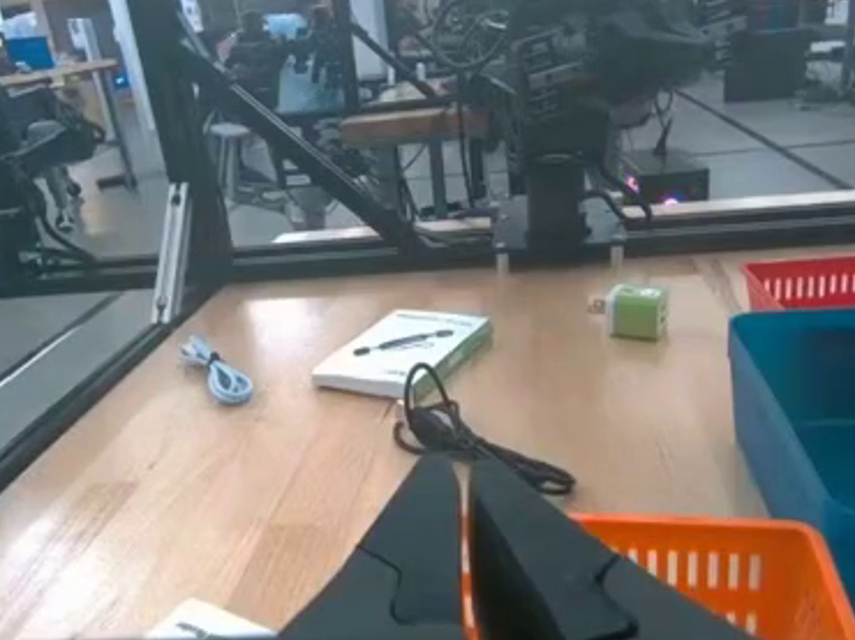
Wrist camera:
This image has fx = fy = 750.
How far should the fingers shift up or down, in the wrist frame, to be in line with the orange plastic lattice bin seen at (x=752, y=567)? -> down: 0.100 m
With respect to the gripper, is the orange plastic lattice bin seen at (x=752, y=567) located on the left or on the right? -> right
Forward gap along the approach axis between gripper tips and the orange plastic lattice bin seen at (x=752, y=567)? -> approx. 0.127 m
